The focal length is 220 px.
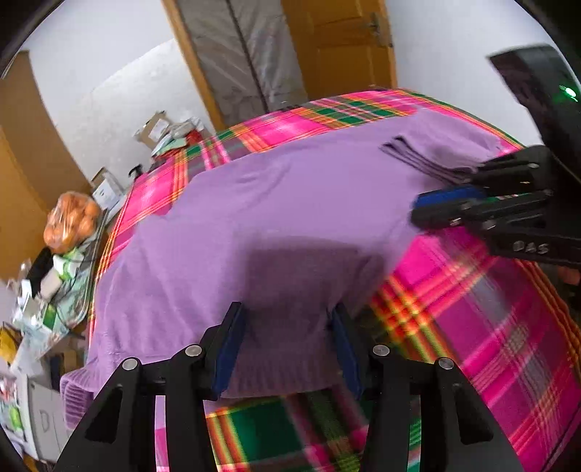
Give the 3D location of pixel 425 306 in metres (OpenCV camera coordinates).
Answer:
(0.091, 0.037, 0.126)

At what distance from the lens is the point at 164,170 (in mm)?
396

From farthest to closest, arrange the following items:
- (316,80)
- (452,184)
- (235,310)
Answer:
(316,80) → (452,184) → (235,310)

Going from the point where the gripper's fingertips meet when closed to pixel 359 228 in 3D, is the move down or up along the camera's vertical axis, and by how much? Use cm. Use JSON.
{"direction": "up", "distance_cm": 5.2}

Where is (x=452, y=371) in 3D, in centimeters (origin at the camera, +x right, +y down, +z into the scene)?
(5.8, 4.3, 5.6)

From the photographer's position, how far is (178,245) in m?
0.153

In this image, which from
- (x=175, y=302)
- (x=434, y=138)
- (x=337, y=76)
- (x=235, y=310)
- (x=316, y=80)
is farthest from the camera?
(x=316, y=80)

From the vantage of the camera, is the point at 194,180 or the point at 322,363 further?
the point at 194,180

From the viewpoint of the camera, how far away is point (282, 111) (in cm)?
44.2

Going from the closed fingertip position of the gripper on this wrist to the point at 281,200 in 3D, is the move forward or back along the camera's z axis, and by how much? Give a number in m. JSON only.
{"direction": "forward", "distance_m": 0.081}

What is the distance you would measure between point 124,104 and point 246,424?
1.580 meters

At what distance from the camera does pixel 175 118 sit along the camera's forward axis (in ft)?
3.617

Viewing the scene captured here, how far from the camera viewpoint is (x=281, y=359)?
0.359ft

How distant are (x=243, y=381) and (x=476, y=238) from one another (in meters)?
0.206

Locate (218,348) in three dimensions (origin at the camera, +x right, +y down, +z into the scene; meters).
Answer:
(-0.027, 0.037, 0.077)

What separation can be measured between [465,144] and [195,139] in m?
1.252

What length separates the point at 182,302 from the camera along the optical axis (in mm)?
129

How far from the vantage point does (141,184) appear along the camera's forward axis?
0.395 m

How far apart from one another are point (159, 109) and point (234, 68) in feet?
2.123

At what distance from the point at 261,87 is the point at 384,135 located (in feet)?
5.417

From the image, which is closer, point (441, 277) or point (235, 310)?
point (235, 310)

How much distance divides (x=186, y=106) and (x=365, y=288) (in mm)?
1490

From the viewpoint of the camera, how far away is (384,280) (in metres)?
0.146

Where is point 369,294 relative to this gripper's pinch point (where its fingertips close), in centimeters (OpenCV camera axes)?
(5.3, -0.5, 1.0)

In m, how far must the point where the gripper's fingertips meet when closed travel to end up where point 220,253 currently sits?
0.056

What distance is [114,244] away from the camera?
0.272m

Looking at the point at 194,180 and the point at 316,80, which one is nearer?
the point at 194,180
